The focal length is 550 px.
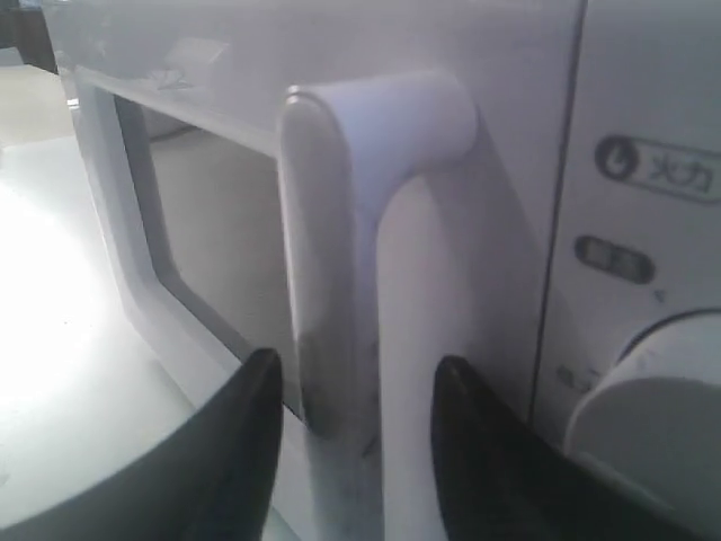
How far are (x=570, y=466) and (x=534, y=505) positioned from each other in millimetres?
14

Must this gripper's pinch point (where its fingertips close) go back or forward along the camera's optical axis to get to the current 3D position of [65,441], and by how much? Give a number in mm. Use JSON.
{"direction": "forward", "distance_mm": 199}

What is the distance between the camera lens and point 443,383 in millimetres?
108

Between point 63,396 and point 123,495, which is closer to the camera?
point 123,495

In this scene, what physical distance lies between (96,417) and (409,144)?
0.319 metres

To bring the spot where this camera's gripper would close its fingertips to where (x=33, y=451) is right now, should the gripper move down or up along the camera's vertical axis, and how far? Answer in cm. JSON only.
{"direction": "down", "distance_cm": 8.1}

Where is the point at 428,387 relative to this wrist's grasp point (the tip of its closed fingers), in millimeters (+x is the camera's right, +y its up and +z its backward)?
(16, 1, -6)

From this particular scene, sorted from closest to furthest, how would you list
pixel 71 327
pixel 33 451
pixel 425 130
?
pixel 425 130 → pixel 33 451 → pixel 71 327

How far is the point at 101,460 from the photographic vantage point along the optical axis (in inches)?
12.04

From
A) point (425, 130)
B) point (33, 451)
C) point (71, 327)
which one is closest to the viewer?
point (425, 130)

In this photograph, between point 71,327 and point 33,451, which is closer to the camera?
point 33,451

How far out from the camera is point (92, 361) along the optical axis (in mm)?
387

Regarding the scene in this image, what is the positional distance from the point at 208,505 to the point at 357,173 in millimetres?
49

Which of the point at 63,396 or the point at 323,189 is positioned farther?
the point at 63,396

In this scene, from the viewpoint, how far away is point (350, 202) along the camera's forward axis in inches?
3.43

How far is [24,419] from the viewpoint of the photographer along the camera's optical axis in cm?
33.5

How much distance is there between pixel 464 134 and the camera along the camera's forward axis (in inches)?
3.68

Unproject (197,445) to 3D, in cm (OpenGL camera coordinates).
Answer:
(-2.3, -2.8, -8.1)

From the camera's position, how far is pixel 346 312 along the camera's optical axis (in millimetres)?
96

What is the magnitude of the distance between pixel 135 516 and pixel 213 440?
21 mm

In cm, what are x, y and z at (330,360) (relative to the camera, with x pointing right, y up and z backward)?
(-0.5, -2.1, -10.4)

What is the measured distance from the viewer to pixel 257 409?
0.092 m

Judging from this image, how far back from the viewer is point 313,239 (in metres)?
0.097

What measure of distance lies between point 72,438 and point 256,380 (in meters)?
0.278

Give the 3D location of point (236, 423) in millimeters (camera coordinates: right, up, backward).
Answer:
(-19, -27, -85)

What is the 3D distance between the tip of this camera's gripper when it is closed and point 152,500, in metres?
0.061

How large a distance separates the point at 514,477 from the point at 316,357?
4.5cm
